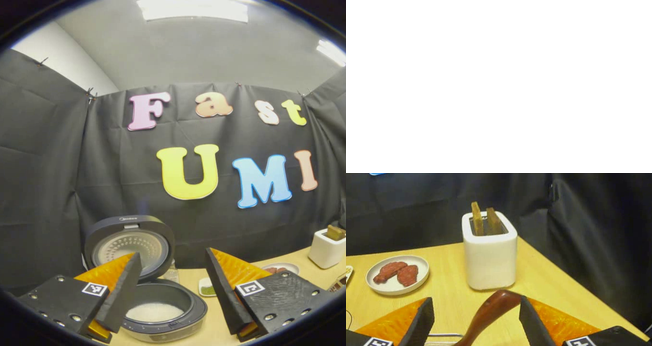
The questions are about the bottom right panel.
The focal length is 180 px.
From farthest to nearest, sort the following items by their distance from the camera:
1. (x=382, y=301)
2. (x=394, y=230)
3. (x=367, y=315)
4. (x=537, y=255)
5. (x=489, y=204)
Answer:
1. (x=489, y=204)
2. (x=394, y=230)
3. (x=537, y=255)
4. (x=382, y=301)
5. (x=367, y=315)

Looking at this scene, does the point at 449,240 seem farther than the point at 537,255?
Yes

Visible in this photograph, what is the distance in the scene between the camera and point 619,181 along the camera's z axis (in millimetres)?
547

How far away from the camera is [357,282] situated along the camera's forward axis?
438 mm

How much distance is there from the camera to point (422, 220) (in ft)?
2.358

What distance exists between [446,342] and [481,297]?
16.0 centimetres

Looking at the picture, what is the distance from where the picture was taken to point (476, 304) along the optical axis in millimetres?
405

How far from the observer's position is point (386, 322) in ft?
0.310

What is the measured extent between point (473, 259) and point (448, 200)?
1.569ft

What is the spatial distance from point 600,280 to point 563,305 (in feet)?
1.558

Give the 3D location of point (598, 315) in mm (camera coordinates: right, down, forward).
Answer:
(225, 154, 334)

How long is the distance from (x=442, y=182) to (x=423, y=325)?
72.6 cm

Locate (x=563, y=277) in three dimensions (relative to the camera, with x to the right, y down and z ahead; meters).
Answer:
(0.181, 0.062, 0.472)

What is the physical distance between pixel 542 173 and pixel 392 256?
824 millimetres

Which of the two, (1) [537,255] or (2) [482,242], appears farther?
(1) [537,255]

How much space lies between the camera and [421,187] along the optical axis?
64.3 cm

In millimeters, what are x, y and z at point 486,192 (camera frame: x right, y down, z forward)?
(-54, -356, 772)

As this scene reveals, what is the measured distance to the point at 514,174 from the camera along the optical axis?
77.5 cm

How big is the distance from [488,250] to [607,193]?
0.628 m

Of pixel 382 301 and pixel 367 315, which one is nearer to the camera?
pixel 367 315

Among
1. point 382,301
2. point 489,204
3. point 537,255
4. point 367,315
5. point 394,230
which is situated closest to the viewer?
point 367,315

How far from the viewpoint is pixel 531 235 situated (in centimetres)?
92.3

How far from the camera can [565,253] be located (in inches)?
33.47
